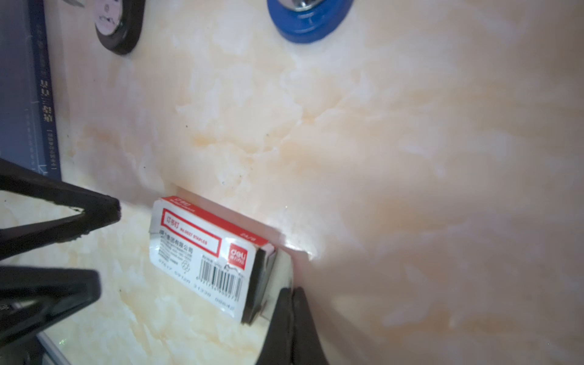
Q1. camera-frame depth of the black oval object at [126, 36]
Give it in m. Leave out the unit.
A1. 0.125

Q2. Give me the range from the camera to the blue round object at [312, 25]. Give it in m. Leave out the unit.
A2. 0.081

